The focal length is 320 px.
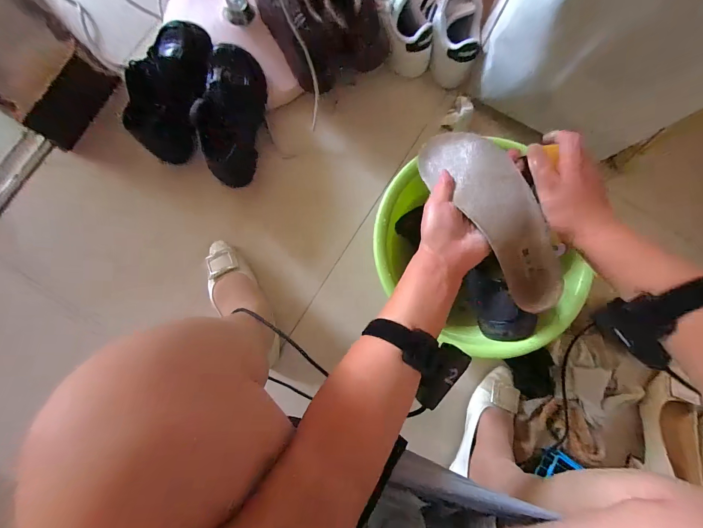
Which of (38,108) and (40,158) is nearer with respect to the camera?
(38,108)

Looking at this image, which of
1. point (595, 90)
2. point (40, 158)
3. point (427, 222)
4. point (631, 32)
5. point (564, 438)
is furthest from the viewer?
point (40, 158)

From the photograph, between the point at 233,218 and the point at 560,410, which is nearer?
the point at 560,410

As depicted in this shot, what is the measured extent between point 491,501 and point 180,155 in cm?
75.6

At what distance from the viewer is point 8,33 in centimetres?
50.5

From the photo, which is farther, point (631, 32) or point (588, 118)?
point (588, 118)

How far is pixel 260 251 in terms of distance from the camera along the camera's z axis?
0.615 m

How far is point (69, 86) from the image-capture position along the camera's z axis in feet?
1.958

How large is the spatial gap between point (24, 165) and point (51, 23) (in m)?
0.263

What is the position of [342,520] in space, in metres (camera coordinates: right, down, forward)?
(-0.007, 0.193, 0.239)

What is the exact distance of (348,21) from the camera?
1.863 feet

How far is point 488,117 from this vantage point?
68.5 cm

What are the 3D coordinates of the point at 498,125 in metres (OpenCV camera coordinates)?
(0.314, -0.296, 0.684)

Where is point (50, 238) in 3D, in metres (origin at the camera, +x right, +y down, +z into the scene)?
(-0.636, -0.054, 0.680)

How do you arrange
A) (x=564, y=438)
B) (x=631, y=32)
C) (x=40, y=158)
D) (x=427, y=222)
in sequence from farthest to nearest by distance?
(x=40, y=158) → (x=564, y=438) → (x=631, y=32) → (x=427, y=222)

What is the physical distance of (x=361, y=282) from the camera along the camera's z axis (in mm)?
647

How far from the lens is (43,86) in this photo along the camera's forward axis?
563 millimetres

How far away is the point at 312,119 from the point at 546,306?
539mm

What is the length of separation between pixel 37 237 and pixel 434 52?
90.1 centimetres

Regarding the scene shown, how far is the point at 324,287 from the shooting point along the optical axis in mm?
644

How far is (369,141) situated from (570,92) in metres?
0.355

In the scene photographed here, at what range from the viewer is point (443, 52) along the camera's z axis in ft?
2.172

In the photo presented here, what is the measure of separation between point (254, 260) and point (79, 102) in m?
0.456
